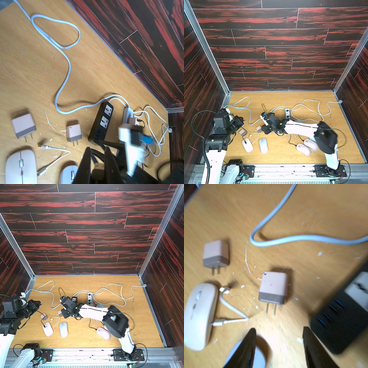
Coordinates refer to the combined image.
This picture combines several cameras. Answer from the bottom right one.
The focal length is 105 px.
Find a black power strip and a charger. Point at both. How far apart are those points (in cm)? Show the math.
Black power strip: at (360, 310), depth: about 11.9 cm
Charger: at (273, 287), depth: about 15.4 cm
Difference in the image plane: about 10.2 cm
Depth difference = 15.4 - 11.9 = 3.5 cm
Total distance = sqrt(difference in the image plane^2 + depth difference^2) = sqrt(10.2^2 + 3.5^2) = 10.8 cm
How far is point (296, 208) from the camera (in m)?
0.199
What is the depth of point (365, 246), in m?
0.158
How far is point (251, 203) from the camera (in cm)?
22.9
